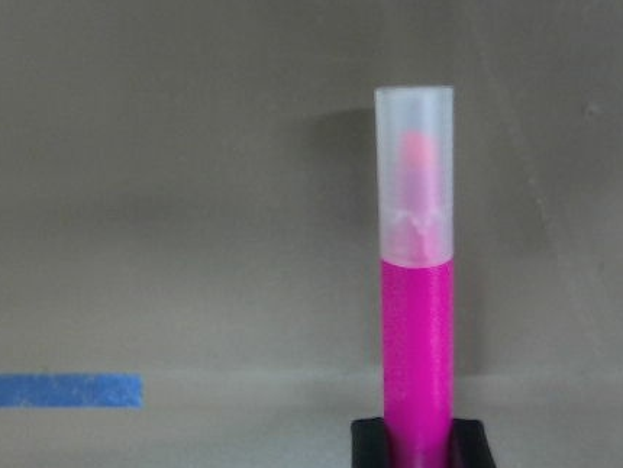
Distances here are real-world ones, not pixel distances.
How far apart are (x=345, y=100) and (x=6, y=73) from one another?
8.2 cm

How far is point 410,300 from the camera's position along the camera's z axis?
144 mm

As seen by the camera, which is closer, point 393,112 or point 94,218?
point 393,112

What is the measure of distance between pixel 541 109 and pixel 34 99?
12.0cm

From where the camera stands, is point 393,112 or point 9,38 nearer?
point 393,112

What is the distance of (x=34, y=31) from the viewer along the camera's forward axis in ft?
0.533

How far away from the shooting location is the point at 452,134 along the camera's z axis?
0.147 m

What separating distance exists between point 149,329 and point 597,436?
4.66 inches

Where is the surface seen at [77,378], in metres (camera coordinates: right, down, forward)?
(-0.062, 0.039, 0.186)

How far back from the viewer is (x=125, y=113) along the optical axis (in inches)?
6.47

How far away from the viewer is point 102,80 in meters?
0.163

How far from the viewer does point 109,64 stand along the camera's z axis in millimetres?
162

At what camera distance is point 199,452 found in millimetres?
187

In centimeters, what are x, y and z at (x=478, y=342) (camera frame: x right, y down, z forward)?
(4.2, 2.7, 16.6)

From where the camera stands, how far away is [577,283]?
0.518ft

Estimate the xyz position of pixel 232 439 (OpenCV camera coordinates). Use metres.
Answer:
(-0.021, 0.055, 0.184)

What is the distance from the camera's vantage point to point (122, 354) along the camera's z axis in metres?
0.182

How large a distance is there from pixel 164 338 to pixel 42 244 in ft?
0.128

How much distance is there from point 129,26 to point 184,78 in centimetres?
1.7

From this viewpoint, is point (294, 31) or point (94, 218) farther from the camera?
point (94, 218)
